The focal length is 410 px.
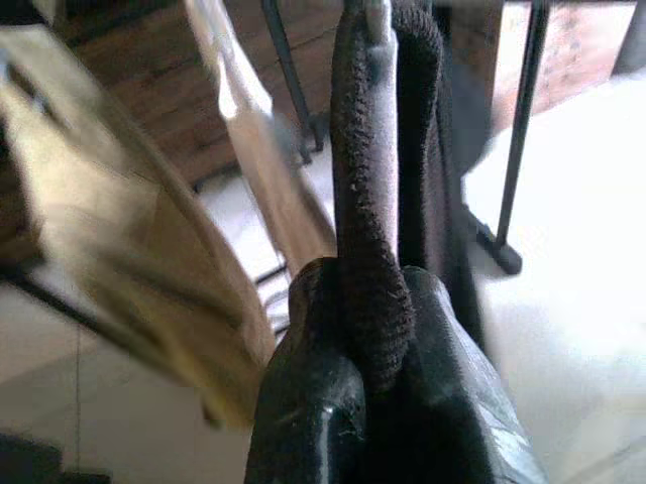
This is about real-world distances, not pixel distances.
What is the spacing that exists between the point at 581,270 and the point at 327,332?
1.015 meters

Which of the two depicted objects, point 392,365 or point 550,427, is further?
point 550,427

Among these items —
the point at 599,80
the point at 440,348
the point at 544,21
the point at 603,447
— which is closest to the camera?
the point at 440,348

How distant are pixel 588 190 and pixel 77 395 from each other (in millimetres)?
1306

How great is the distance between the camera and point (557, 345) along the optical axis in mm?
821

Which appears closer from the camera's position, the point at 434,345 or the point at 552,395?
the point at 434,345

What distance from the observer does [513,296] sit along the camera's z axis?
89.6 centimetres

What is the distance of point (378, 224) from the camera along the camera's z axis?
0.066 metres

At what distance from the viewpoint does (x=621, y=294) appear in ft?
2.836

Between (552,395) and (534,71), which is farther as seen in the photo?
(552,395)

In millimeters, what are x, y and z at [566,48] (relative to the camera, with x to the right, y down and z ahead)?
(561, -470, 976)

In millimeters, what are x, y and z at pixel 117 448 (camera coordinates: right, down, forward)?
(-423, 401, 828)

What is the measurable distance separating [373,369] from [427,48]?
70mm

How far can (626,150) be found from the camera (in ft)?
3.658

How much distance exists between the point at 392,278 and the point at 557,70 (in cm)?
118.5

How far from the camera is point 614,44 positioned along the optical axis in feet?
3.357

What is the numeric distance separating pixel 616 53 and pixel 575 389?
85.1 centimetres

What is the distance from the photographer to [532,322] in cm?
85.6

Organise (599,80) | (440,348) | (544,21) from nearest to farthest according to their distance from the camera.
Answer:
(440,348)
(544,21)
(599,80)

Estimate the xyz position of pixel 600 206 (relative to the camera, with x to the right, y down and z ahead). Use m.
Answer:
(0.660, -0.101, 1.011)

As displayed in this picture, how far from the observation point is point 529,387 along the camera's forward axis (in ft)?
2.562

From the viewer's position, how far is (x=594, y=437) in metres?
0.719
